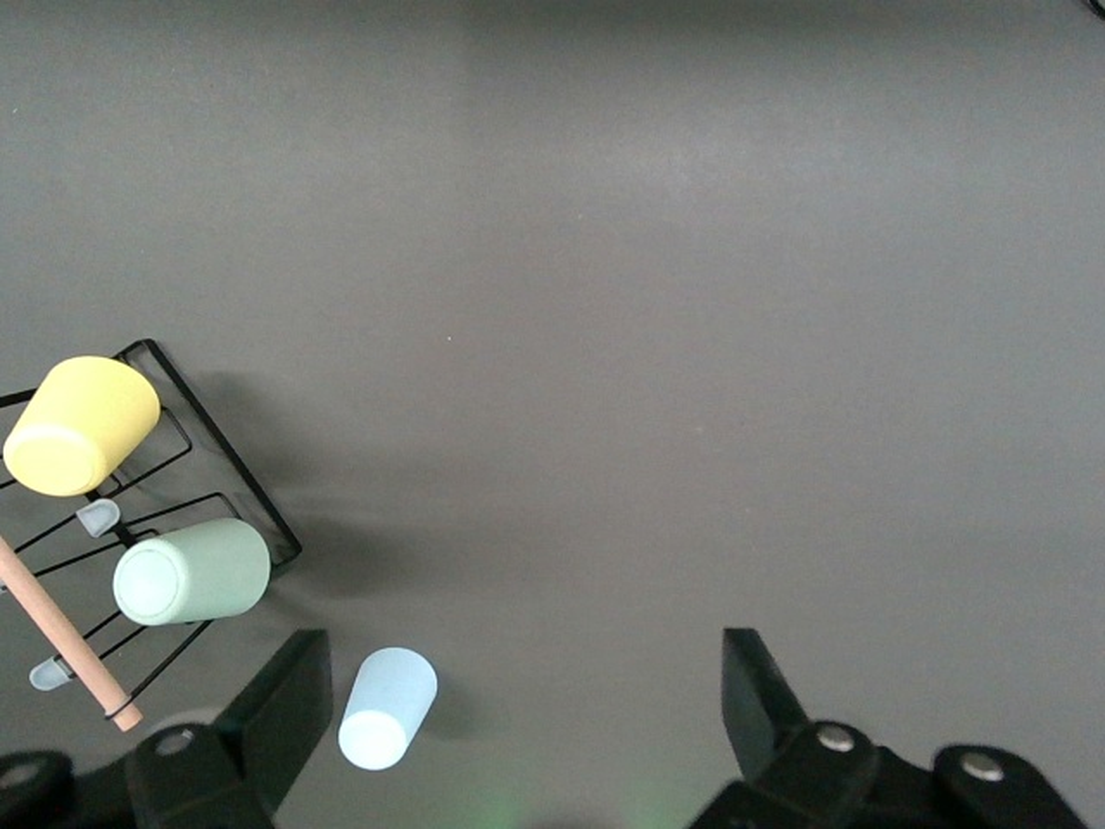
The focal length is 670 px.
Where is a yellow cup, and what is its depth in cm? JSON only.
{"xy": [80, 425], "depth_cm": 43.0}
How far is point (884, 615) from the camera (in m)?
0.613
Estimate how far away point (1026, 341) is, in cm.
55.3
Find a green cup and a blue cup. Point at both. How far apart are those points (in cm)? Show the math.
Green cup: at (192, 572), depth ≈ 44.6 cm
Blue cup: at (389, 708), depth ≈ 55.8 cm
Gap in the image plane ≈ 17.5 cm
Depth gap = 55.8 − 44.6 = 11.2 cm
Straight-line distance = √(gap in the image plane² + depth gap²) = √(17.5² + 11.2²) = 20.8 cm
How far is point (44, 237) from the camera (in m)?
0.547
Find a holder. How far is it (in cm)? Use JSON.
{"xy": [220, 472], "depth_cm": 59.1}
